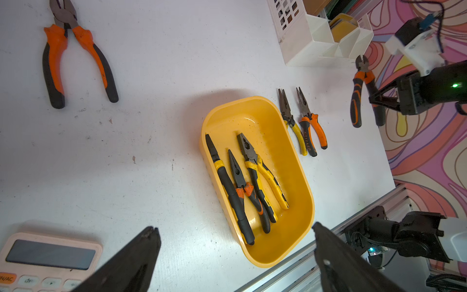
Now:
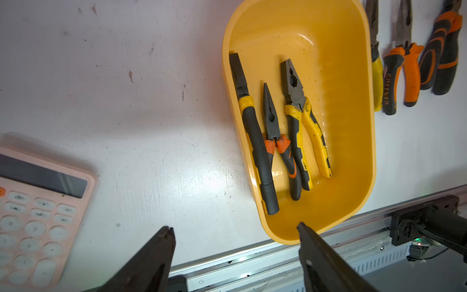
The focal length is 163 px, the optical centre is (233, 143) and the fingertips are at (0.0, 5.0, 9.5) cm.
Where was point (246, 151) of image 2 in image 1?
[223, 197]
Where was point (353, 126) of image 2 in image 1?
[290, 168]
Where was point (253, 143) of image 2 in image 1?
[227, 191]
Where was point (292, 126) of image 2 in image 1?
[252, 175]
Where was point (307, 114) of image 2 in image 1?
[260, 165]
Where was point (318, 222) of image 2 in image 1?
[286, 244]
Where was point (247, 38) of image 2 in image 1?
[214, 124]
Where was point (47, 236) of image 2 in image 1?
out of view
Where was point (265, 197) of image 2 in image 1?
[243, 230]
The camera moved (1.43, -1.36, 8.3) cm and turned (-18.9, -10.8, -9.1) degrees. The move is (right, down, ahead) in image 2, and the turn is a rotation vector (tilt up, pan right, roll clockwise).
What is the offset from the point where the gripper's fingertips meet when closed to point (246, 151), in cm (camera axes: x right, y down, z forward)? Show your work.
Same point in image 1: (223, 197)
Lens distortion: small
Corrected for the turn = (223, 197) rotated by (18.9, 10.8, 9.1) degrees = (250, 142)
Parallax in y = 142 − 151 = -9 px, too small to triangulate
Depth ≈ 15.8 cm
Right of the camera = (x − centre x) × depth ÷ focal length = (246 − 233) × 15.8 ÷ 163 = 1.3 cm
Down from the camera = (y − centre y) × depth ÷ focal length = (151 − 143) × 15.8 ÷ 163 = 0.8 cm
From the fingertips = (right, down, depth) − fingertips = (1.3, 0.8, 15.8) − (0.0, 5.0, 9.5) = (1.3, -4.2, 6.3) cm
If I closed now, would that point be between the fingertips? no
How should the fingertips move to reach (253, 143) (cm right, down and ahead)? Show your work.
Same point in image 1: (227, 191)
Lens distortion: small
Corrected for the turn = (227, 191) rotated by (18.9, 10.8, 9.1) degrees = (255, 137)
Parallax in y = 137 − 143 = -6 px, too small to triangulate
Depth ≈ 17.6 cm
Right of the camera = (x − centre x) × depth ÷ focal length = (253 − 233) × 17.6 ÷ 163 = 2.2 cm
Down from the camera = (y − centre y) × depth ÷ focal length = (143 − 143) × 17.6 ÷ 163 = 0.0 cm
From the fingertips = (right, down, depth) − fingertips = (2.2, 0.0, 17.6) − (0.0, 5.0, 9.5) = (2.2, -5.0, 8.1) cm
If I closed now, would that point be between the fingertips? no
